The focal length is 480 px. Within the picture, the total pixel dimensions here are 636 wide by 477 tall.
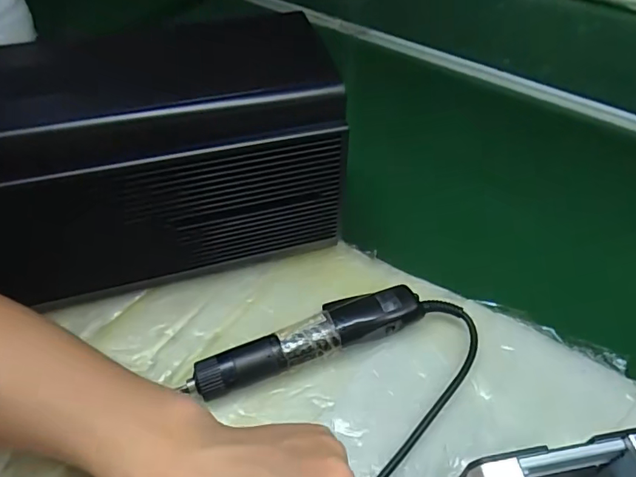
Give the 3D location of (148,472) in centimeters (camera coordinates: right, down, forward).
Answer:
(-8.3, 11.5, 23.7)

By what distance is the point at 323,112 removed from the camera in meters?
0.362

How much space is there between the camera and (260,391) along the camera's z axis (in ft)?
1.270

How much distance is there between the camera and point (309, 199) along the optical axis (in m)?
0.413

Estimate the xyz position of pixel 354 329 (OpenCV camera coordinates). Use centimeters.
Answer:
(3.1, 7.8, 40.9)

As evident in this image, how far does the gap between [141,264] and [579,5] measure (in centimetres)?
102.0

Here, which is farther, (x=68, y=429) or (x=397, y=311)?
(x=397, y=311)

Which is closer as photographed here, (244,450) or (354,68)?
(244,450)

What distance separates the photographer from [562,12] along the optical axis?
101.2 centimetres

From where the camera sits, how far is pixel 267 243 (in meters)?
0.444

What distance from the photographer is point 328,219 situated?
442mm

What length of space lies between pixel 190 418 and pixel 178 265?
0.196m

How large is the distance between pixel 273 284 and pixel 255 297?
0.071 ft

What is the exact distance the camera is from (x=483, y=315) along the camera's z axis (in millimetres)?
438

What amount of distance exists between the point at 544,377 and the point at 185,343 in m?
0.317

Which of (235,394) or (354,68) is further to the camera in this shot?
(354,68)

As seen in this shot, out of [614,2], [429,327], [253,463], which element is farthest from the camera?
[614,2]

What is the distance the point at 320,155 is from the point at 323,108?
0.123ft

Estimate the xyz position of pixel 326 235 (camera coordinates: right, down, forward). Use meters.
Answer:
(0.008, -0.003, 0.458)

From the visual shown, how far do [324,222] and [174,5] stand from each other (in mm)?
859

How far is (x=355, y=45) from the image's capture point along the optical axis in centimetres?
85.1

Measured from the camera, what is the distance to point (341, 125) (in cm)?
36.6

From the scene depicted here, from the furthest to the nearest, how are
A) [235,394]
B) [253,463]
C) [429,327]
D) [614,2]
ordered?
[614,2] → [429,327] → [235,394] → [253,463]
